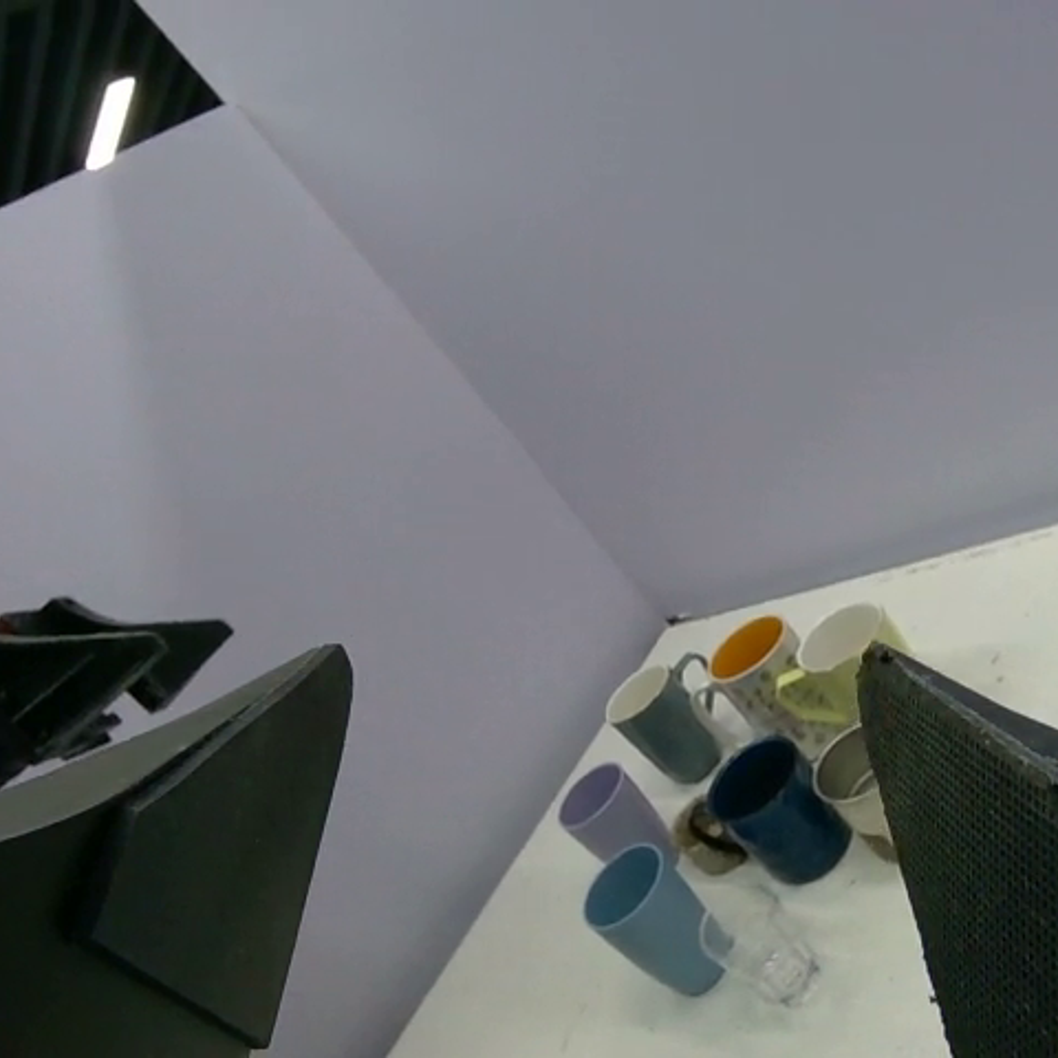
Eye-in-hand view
**Question:** Of the light blue cup near (640, 904) or the beige cup near (816, 688), which one would someone be wrong to call the one on the right in this photo?
**Answer:** the light blue cup

**Question:** Which of the light blue cup near (640, 904) or the beige cup near (816, 688) would a right-to-left scan of the image pass over first?
**Answer:** the beige cup

